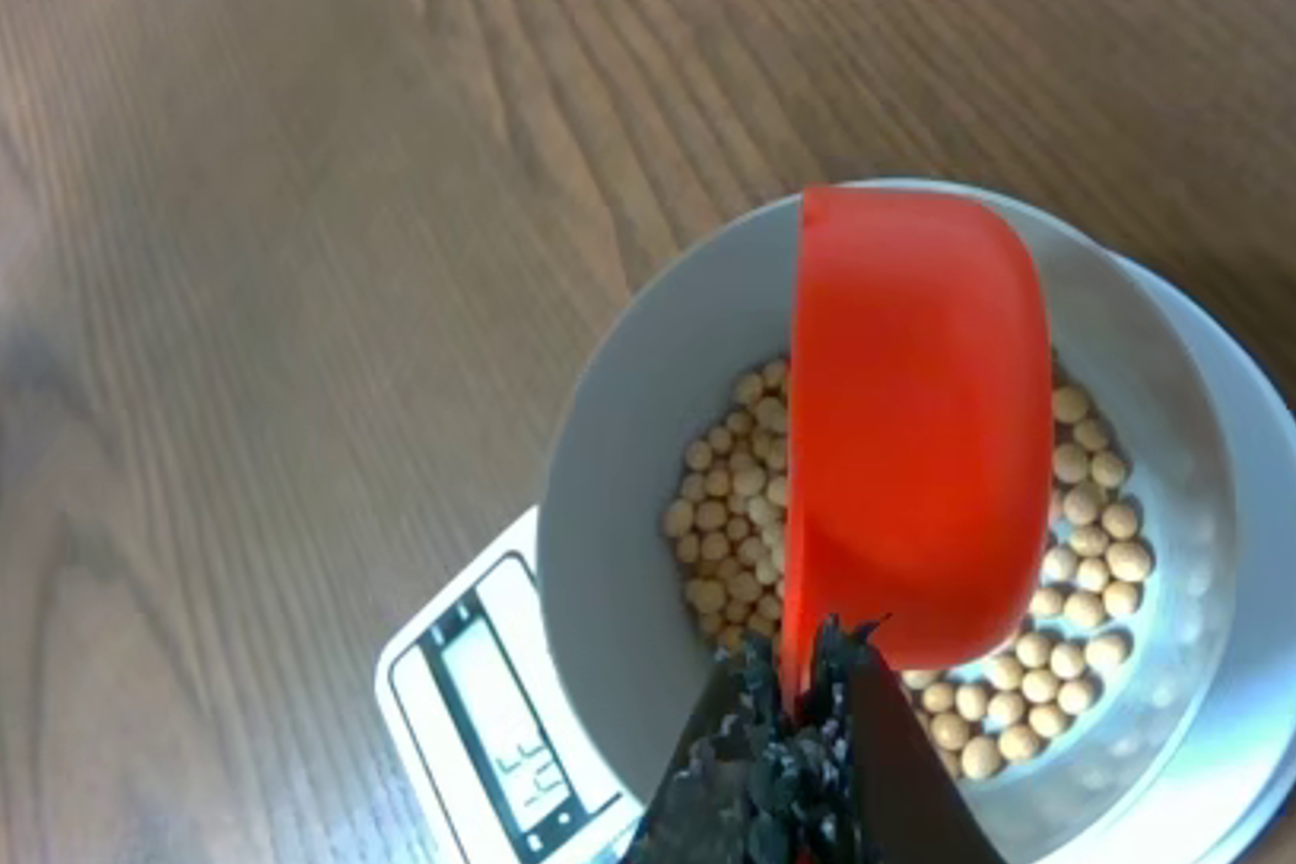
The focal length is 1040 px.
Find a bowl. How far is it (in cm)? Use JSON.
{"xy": [605, 484], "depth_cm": 20.4}
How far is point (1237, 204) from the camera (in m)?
0.244
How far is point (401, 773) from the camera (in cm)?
28.3
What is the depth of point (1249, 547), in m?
0.186
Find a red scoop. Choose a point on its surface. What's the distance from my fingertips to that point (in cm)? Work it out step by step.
Where the fingertips would meet: pixel (766, 745), depth ≈ 9.5 cm
Red scoop: pixel (922, 420), depth ≈ 11.6 cm
Ahead = object depth - fingertip depth = 11.6 - 9.5 = 2.1 cm
Right of the fingertips ≈ 1.7 cm
Down from the fingertips ≈ -2.9 cm
Distance = √(ahead² + right² + down²) = √(2.1² + 1.7² + (-2.9)²) = 4.0 cm
